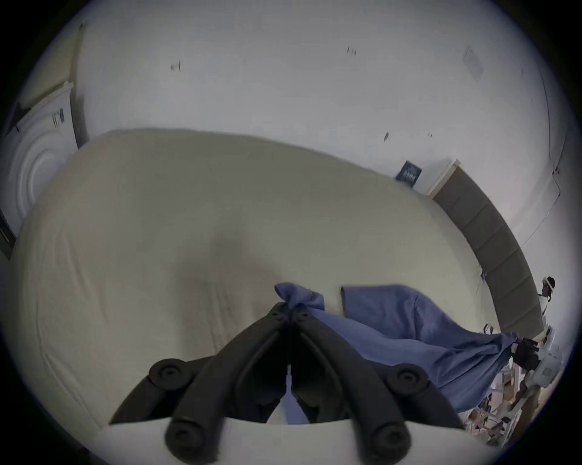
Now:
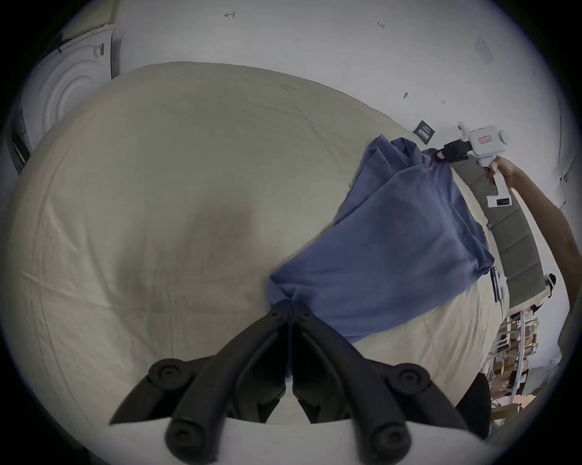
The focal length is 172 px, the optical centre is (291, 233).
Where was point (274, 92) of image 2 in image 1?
[195, 208]
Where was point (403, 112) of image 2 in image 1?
[384, 156]
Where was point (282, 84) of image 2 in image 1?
[219, 175]
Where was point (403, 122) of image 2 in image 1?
[383, 169]
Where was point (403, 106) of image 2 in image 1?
[384, 149]
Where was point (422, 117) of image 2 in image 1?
[406, 158]
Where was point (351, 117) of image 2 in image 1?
[296, 216]
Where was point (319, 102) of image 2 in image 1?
[255, 203]
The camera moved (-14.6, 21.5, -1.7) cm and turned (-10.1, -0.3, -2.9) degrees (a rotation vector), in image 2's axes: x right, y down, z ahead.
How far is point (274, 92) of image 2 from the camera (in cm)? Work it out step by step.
Same point in image 1: (195, 208)
Lens distortion: too large to triangulate
Estimated depth: about 31.2 cm
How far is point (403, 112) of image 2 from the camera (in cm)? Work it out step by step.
Same point in image 1: (384, 156)
Lens distortion: too large to triangulate
Estimated depth: about 71.4 cm
